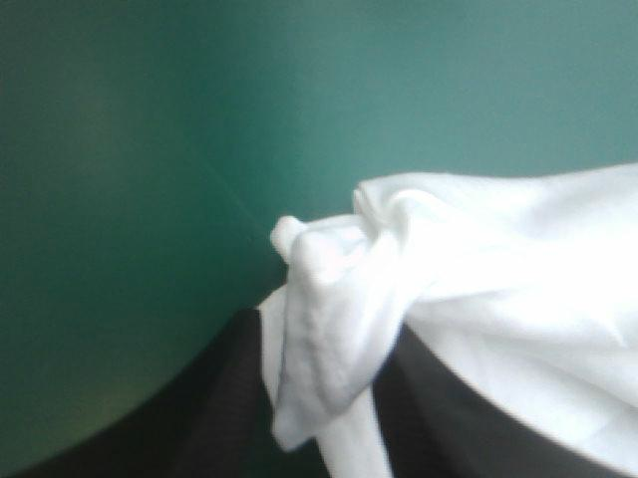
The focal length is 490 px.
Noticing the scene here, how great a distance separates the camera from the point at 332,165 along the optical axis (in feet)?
0.59

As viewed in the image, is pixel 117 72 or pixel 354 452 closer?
pixel 354 452

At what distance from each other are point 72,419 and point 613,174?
0.20 metres

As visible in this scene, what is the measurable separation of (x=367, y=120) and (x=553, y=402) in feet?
0.36

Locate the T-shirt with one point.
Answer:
(339, 298)

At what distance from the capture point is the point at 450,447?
64mm

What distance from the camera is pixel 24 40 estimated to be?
19.8cm

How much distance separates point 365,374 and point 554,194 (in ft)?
0.31

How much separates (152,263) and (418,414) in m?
0.13

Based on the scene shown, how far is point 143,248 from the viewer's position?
179 mm

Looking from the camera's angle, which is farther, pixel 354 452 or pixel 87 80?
pixel 87 80

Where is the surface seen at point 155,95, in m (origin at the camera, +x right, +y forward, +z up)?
(-0.062, 0.191, 0.046)

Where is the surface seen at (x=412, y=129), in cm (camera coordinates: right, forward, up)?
(3.6, 18.1, 3.1)

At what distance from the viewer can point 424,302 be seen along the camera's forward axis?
14.2cm

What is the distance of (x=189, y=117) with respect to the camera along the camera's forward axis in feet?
0.62

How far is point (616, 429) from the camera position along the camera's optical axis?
144 mm

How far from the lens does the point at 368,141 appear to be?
0.18 meters
